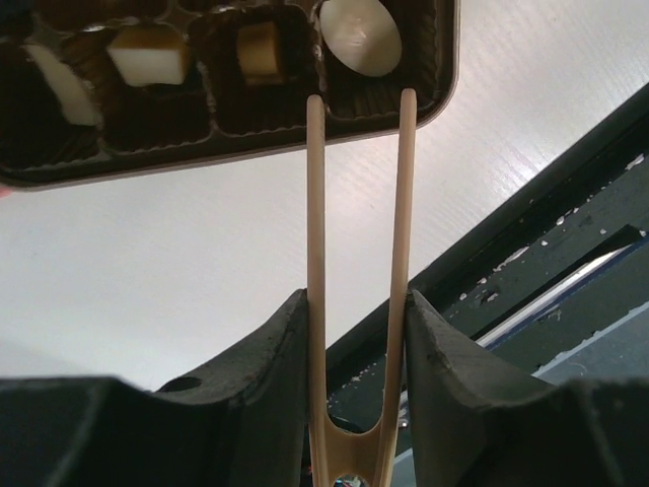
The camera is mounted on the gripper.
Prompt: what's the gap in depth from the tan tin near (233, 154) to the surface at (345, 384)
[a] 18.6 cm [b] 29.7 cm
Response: [a] 18.6 cm

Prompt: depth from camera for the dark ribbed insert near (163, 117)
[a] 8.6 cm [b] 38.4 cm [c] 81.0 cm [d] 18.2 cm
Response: [d] 18.2 cm

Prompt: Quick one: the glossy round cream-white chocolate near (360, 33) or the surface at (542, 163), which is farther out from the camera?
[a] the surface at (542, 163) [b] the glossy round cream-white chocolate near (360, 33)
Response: [a] the surface at (542, 163)

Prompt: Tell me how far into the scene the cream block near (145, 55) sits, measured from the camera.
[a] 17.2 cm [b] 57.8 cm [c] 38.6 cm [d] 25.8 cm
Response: [a] 17.2 cm

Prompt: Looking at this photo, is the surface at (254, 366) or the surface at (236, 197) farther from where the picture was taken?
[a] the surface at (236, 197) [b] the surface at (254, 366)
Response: [a] the surface at (236, 197)

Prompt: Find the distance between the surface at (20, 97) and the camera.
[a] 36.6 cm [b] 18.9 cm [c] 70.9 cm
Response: [b] 18.9 cm

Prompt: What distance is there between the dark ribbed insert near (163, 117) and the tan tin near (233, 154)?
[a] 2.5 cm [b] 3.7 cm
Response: [b] 3.7 cm

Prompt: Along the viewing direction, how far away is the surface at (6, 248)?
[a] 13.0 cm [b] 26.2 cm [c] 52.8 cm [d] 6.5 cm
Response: [b] 26.2 cm

